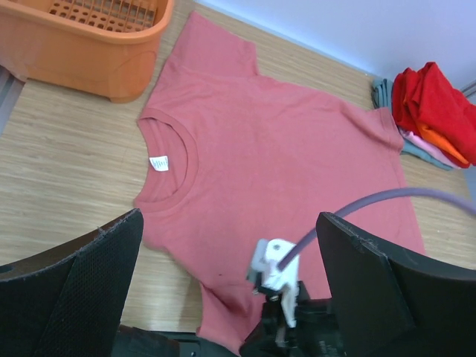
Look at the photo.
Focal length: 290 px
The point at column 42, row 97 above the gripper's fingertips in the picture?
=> yes
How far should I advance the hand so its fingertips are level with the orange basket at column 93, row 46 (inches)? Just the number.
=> 11.6
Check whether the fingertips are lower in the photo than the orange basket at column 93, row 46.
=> yes
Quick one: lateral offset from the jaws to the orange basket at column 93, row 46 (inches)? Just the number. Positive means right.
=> -7.2
